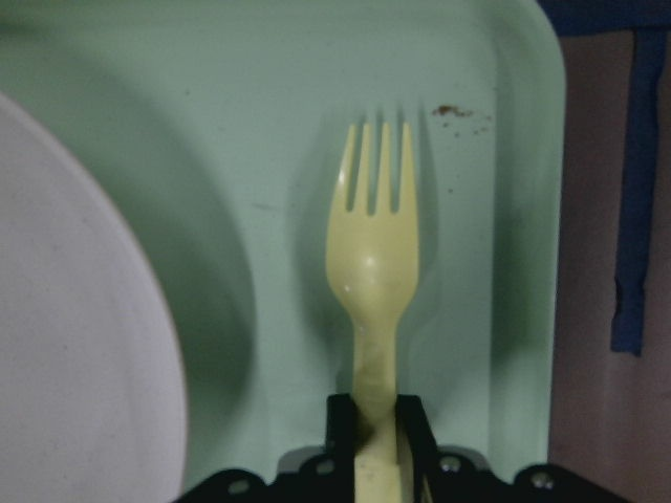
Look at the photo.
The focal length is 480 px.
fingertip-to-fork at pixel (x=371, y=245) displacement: left by 0.002 m, up by 0.062 m and back by 0.013 m
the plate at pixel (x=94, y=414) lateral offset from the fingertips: left by 0.089 m
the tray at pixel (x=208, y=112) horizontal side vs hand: left
